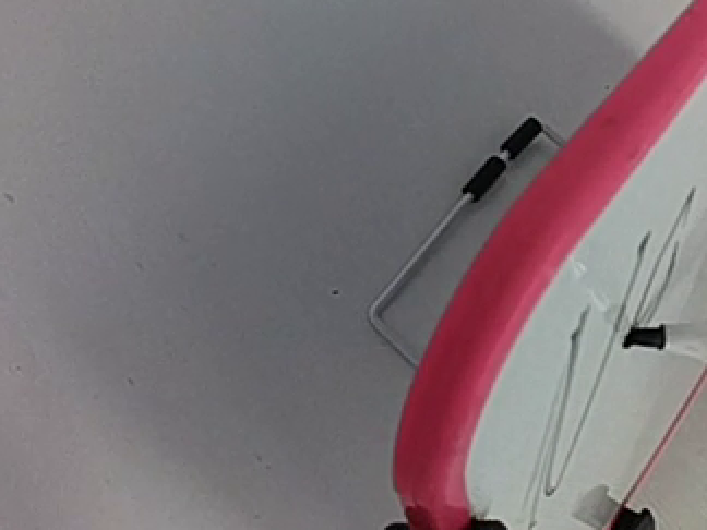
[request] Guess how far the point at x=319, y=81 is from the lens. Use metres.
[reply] ~0.400 metres.
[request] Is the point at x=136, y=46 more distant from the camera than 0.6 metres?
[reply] No.
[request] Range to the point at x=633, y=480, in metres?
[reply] ~0.332 metres.
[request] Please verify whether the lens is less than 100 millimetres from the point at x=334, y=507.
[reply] No.
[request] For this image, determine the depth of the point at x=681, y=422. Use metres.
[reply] ~0.354 metres.
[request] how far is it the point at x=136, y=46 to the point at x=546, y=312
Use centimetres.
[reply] ~36.3 centimetres.
